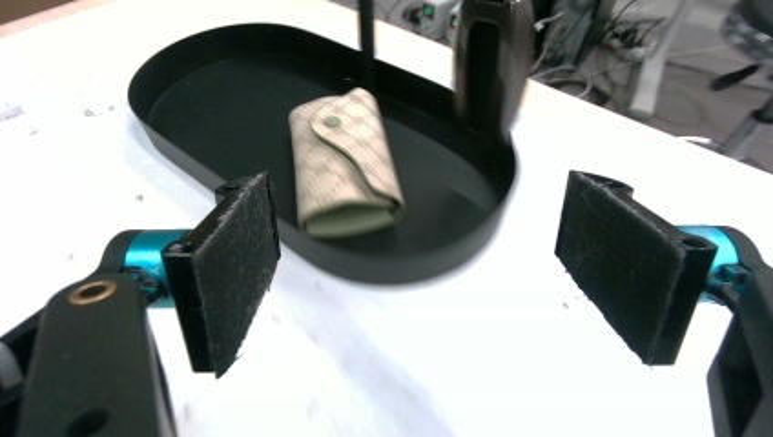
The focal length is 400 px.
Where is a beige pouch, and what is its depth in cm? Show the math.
Position in the image: (347, 186)
Opposite edges: (296, 178), (389, 153)
Size in pixels = √((389 - 296)² + (178 - 153)²) = 96 px
True size ≈ 5.8 cm
Distance from the camera = focal length × true size / size in pixels = 400 × 5.8 / 96 = 24.2 cm
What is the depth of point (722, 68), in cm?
157.7
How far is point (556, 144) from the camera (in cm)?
29.2
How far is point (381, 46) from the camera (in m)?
0.413
